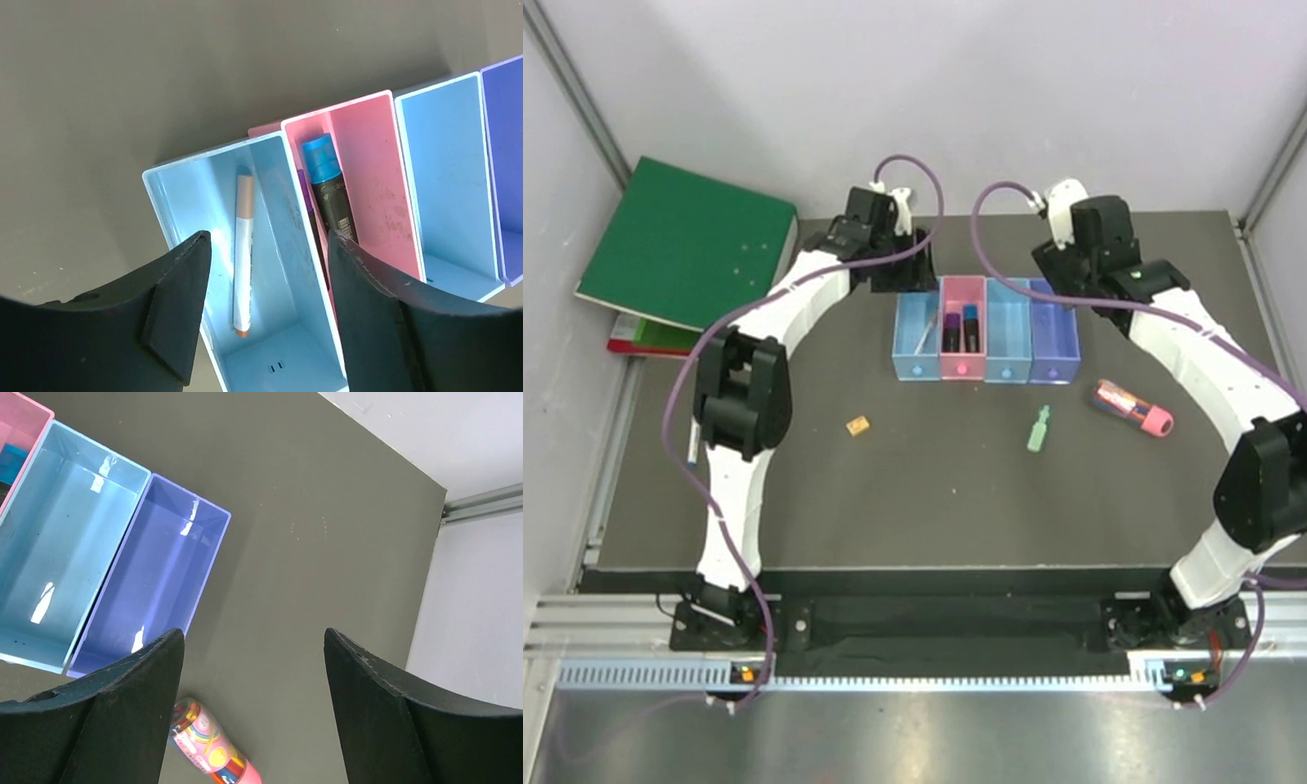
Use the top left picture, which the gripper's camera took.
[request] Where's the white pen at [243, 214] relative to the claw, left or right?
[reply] From what I can see, left.
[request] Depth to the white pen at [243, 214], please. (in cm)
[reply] 23.0 cm from the camera.
